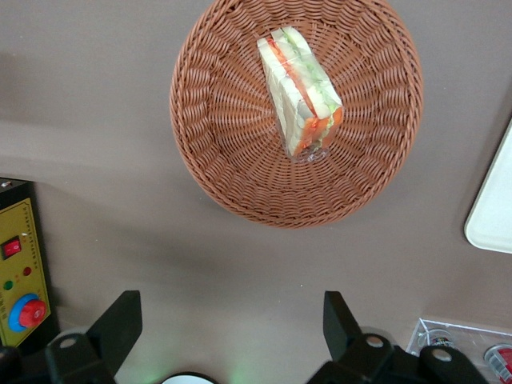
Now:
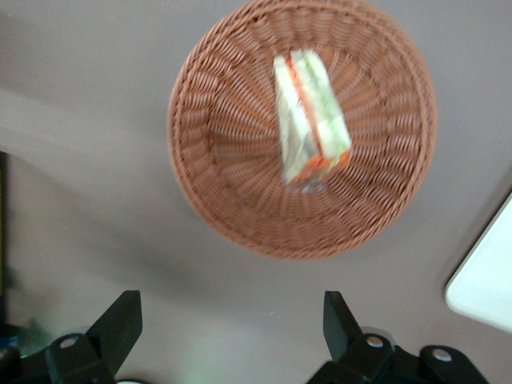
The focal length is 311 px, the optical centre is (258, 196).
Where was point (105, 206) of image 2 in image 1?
[129, 213]
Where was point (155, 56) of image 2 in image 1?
[148, 64]
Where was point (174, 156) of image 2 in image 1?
[182, 150]
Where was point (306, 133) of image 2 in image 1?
[298, 100]
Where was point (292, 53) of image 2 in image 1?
[272, 33]
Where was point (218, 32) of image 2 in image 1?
[201, 27]
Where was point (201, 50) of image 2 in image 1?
[189, 47]
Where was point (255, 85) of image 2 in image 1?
[244, 70]
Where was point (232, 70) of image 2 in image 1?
[220, 60]
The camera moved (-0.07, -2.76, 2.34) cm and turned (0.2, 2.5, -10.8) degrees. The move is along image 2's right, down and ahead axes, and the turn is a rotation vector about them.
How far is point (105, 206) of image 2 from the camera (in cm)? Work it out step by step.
Same point in image 1: (129, 213)
Lens distortion: small
Without the rotation = (129, 213) rotated by (-0.2, -2.5, 10.8) degrees = (112, 188)
Shift in y = 188 - 206 = -18 px
Pixels from centre = 188 - 196 = -8 px
Depth = (focal length * move down - pixels from centre * move ahead) / shift = (311 * (-2.76) - (-8) * 2.34) / (-18) = (-858.36 - (-18.72)) / (-18) = -839.64 / (-18) = 46.6 cm
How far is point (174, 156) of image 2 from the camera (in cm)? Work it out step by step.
Same point in image 1: (182, 150)
Lens distortion: small
Without the rotation = (182, 150) rotated by (-0.2, -2.5, 10.8) degrees = (178, 136)
Shift in y = 136 - 156 = -20 px
Pixels from centre = 136 - 196 = -60 px
Depth = (focal length * move down - pixels from centre * move ahead) / shift = (311 * (-2.76) - (-60) * 2.34) / (-20) = (-858.36 - (-140.4)) / (-20) = -717.96 / (-20) = 35.9 cm
